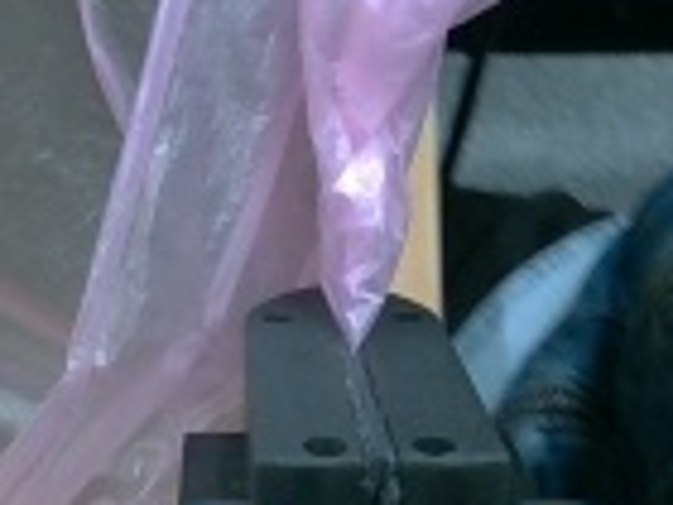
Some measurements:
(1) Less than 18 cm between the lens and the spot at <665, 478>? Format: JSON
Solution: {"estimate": false}
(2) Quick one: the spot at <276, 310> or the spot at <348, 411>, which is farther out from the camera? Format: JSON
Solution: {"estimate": "spot at <276, 310>"}
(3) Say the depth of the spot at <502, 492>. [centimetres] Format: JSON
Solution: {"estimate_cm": 8.5}
